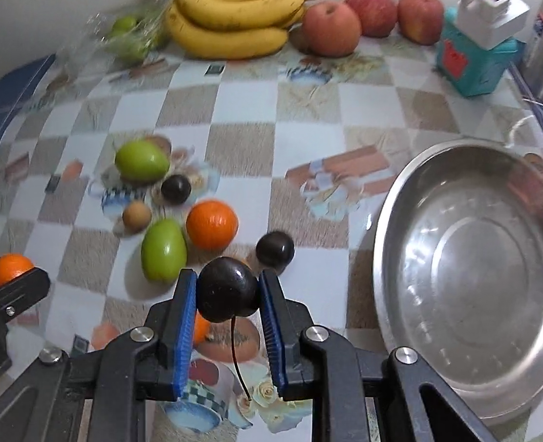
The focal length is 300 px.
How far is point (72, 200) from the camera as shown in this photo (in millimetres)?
273

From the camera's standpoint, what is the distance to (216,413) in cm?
18.6

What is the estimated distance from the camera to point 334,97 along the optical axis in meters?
0.29

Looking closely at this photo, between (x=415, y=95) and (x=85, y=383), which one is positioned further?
(x=415, y=95)

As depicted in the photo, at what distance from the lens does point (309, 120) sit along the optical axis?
281mm

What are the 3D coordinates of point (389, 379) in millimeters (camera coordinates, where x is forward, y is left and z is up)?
(67, -33, -42)

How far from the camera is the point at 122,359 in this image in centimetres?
6.2

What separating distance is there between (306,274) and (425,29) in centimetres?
34.8

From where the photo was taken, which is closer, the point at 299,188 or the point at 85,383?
the point at 85,383

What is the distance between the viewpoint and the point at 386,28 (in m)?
0.31

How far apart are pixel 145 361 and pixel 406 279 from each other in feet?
0.66

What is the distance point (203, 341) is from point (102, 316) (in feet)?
0.31

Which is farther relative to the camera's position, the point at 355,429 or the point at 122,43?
the point at 122,43

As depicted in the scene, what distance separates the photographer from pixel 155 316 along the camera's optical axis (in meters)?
0.09

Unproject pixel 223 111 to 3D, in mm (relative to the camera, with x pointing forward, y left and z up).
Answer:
(295, 49, 114)

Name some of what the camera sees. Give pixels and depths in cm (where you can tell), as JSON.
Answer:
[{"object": "steel bowl", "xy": [474, 281], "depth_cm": 20.8}, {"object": "small brown fruit", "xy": [136, 216], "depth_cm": 23.7}, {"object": "dark round fruit", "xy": [228, 289], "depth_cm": 11.3}, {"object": "teal box", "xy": [474, 60]}]

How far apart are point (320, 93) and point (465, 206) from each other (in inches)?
7.28

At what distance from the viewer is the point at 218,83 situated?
12.33 inches
